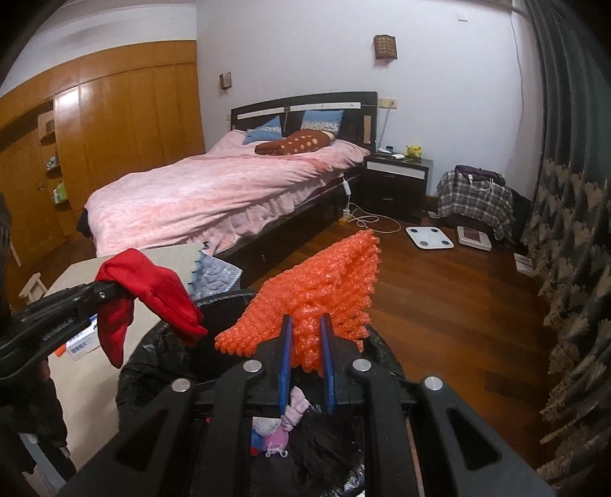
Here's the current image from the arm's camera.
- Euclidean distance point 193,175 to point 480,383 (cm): 179.0
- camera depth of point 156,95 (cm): 224.4
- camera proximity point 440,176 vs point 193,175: point 193,175
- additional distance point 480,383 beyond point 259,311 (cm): 44.5
